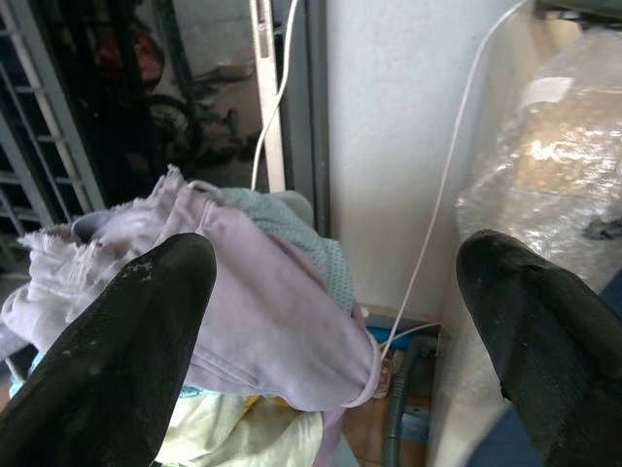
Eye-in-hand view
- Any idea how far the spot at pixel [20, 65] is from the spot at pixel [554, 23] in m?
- Around 1.201 meters
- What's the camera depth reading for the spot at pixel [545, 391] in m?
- Around 0.069 meters
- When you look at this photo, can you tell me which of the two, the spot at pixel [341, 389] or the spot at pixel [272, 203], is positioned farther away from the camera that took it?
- The spot at pixel [272, 203]
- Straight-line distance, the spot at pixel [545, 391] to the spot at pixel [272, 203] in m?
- Around 0.413 meters
